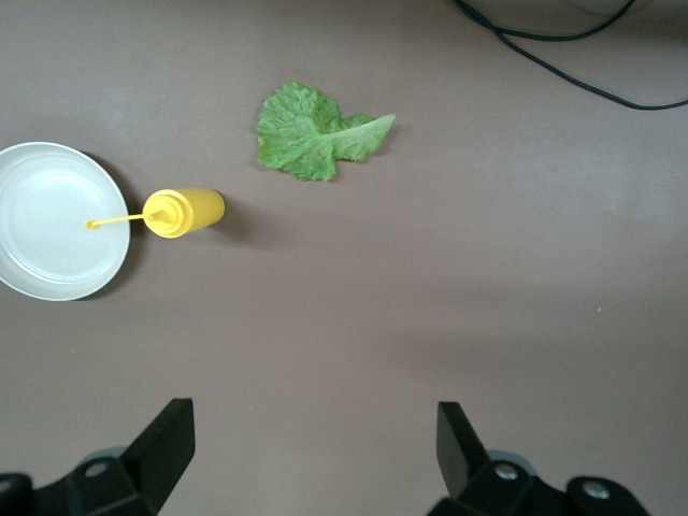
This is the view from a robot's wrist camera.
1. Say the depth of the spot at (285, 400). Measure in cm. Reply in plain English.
The camera sees the spot at (285, 400) at a depth of 59.3cm.
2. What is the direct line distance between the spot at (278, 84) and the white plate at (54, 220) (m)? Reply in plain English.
Going straight from the spot at (278, 84) to the white plate at (54, 220) covers 0.340m.
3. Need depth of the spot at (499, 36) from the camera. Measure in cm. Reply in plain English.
The camera is separated from the spot at (499, 36) by 51.4cm.
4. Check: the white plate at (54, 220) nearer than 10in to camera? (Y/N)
N.
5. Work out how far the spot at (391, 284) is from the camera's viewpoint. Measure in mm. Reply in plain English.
The estimated depth of the spot at (391, 284) from the camera is 568mm.
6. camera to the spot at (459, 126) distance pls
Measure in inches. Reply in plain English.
In this image, the depth of the spot at (459, 126) is roughly 21.1in.
